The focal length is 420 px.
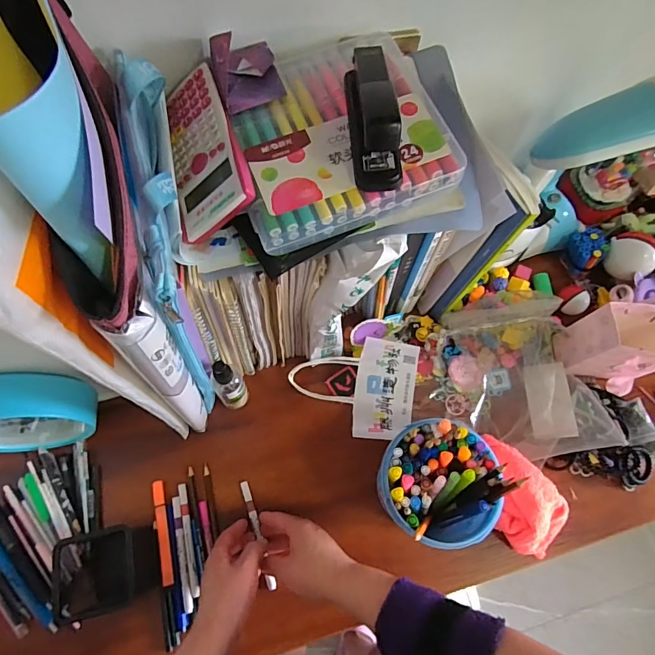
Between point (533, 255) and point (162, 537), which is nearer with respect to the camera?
point (162, 537)

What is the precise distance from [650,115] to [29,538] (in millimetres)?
770

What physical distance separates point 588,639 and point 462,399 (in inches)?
44.39

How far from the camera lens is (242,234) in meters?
0.38

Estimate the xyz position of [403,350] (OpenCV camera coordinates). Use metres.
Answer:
(0.108, 0.034, 0.595)

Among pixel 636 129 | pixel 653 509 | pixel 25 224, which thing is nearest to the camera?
pixel 25 224

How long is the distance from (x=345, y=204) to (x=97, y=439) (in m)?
0.46

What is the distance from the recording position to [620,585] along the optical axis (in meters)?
1.21

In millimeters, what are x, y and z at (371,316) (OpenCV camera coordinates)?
(64, -16, 616)

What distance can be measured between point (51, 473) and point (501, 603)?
4.010 feet

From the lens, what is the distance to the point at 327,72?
40.4 centimetres

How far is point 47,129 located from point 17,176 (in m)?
0.03

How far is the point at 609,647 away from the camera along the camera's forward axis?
1.19m

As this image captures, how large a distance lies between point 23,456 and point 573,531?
0.73 meters

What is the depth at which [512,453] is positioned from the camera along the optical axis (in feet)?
1.78

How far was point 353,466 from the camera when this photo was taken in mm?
572

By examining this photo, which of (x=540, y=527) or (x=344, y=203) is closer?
(x=344, y=203)

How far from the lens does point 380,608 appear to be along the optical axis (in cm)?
36.7

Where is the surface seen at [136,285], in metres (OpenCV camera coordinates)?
(-0.130, -0.028, 0.287)

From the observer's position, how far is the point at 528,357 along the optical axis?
0.62m

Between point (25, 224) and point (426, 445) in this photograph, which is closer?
point (25, 224)

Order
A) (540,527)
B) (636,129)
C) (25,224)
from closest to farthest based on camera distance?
(25,224) → (636,129) → (540,527)

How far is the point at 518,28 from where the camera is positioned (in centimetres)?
55.2
